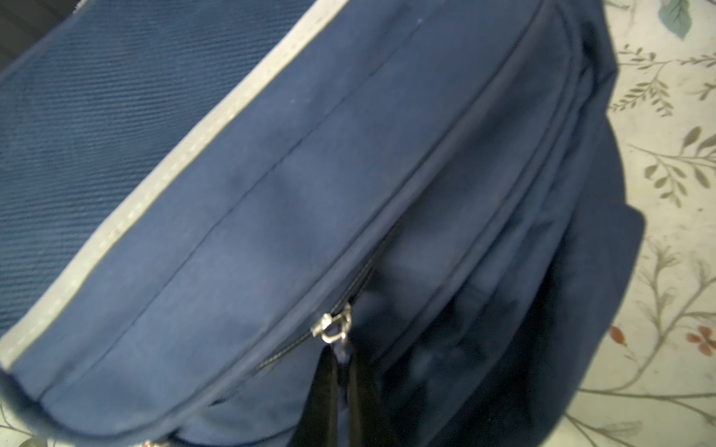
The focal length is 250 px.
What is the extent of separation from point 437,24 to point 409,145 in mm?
35

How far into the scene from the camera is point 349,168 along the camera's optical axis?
7.2cm

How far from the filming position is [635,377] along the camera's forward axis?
0.123 meters

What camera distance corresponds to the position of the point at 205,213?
0.072m

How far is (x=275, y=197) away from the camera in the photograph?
0.238 ft

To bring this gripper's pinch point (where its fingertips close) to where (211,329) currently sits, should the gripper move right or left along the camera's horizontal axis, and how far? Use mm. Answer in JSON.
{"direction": "left", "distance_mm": 38}

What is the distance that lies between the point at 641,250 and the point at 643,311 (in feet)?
0.100

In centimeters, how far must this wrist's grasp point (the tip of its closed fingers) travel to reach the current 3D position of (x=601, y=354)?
13.8

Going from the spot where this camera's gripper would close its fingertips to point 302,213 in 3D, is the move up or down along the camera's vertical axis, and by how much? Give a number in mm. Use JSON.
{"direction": "up", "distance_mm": 52}

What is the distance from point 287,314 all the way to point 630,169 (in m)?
0.204

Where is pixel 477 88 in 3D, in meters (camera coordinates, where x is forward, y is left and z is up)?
(0.072, -0.038, 0.035)

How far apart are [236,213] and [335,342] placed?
50mm

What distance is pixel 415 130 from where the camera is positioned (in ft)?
0.235

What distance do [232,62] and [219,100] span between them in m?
0.014

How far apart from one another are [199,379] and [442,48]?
0.384 feet

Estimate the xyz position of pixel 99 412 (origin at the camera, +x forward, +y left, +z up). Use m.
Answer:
(0.079, 0.077, -0.057)

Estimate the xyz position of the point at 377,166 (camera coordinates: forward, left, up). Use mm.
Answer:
(72, -9, 14)

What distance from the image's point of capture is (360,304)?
96 millimetres

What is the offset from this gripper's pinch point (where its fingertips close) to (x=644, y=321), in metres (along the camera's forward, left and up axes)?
(0.033, -0.152, 0.001)

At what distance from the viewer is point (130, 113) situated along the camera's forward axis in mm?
87

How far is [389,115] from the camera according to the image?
7.2 cm

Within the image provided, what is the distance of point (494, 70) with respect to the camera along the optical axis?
7.3 centimetres
